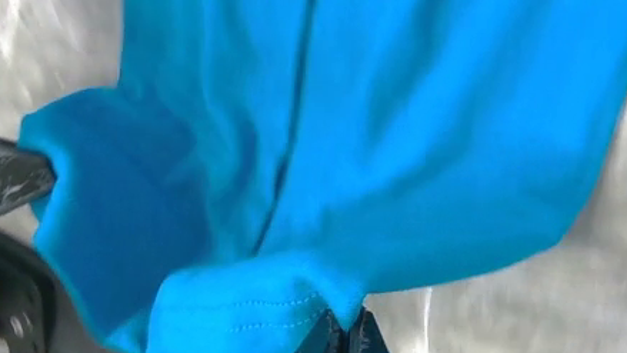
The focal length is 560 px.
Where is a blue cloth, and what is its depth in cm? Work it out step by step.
Location: (359, 106)
Opposite edges: (23, 145), (607, 145)
Size in pixels = 607 − 23 = 584 px
True size ≈ 20.7 cm
Distance from the camera = focal length × true size / size in pixels = 560 × 20.7 / 584 = 19.8 cm
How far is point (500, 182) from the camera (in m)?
0.196
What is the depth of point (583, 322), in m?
0.205
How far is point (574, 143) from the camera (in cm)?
18.3
